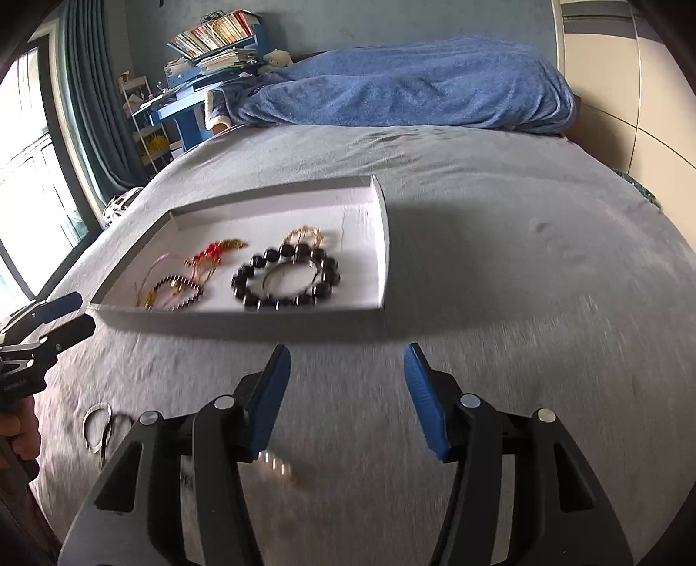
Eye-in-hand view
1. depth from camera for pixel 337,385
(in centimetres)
Looks like 15 cm.
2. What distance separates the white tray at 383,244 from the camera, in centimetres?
That's 19 cm.
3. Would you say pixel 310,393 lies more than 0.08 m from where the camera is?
yes
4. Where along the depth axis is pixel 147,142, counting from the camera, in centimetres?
Estimated at 145 cm.
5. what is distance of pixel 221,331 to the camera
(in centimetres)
Looks like 17 cm.
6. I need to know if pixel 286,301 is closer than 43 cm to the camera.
yes
